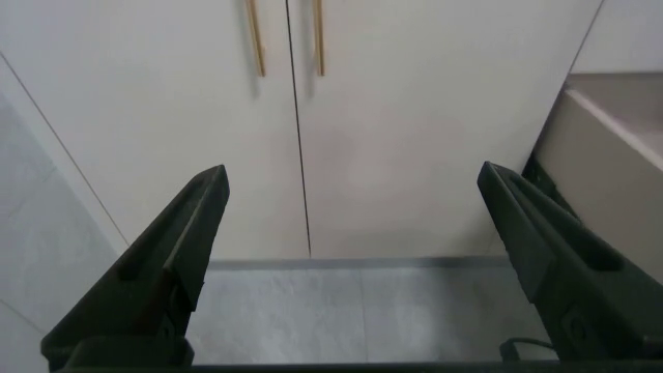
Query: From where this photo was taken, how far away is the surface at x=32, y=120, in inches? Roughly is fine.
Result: The surface at x=32, y=120 appears at a camera distance of 20 inches.
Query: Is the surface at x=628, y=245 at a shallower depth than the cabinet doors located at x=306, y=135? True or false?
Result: true
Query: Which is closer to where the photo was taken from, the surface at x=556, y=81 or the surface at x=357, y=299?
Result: Of the surface at x=357, y=299 and the surface at x=556, y=81, the one nearer the lens is the surface at x=556, y=81.
